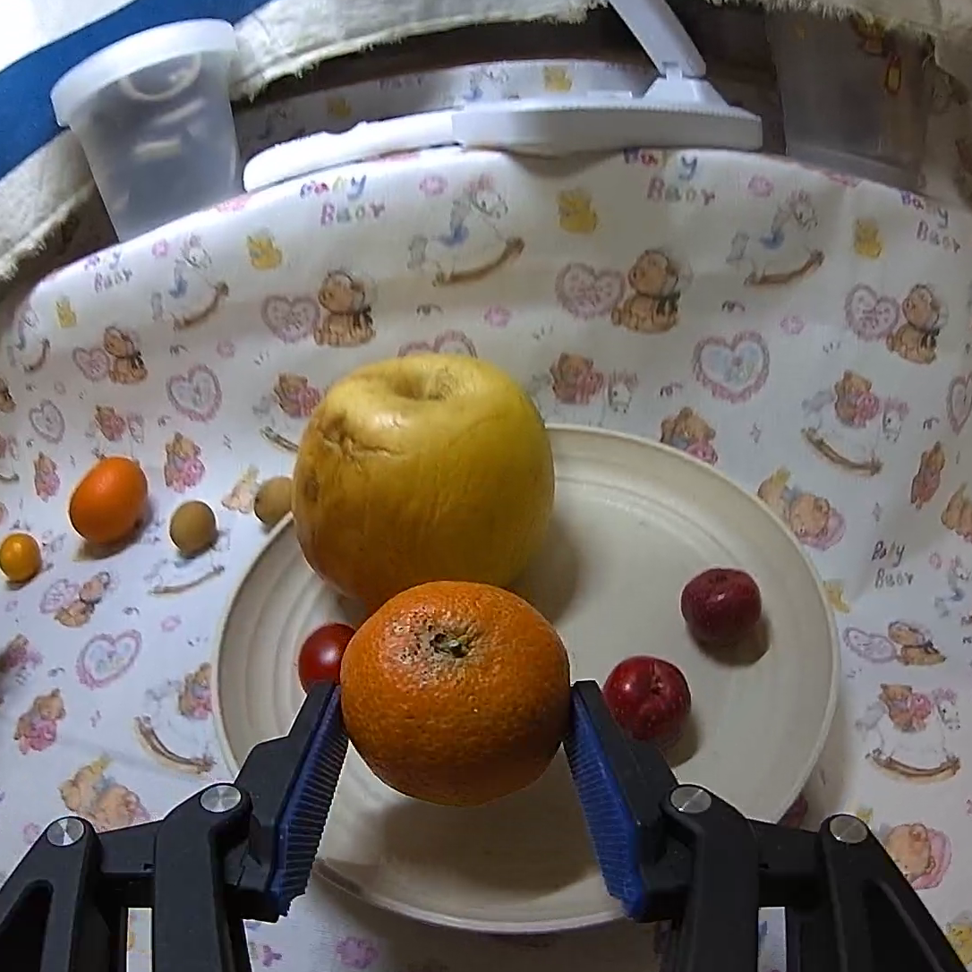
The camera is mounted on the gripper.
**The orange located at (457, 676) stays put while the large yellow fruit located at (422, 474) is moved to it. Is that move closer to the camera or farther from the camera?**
closer

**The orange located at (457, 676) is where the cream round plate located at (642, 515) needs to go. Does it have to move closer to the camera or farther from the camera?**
closer

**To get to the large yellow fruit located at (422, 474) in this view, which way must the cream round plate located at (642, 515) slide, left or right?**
left

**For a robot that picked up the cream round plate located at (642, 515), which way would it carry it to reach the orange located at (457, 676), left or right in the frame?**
left

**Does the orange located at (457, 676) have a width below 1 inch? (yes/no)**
no

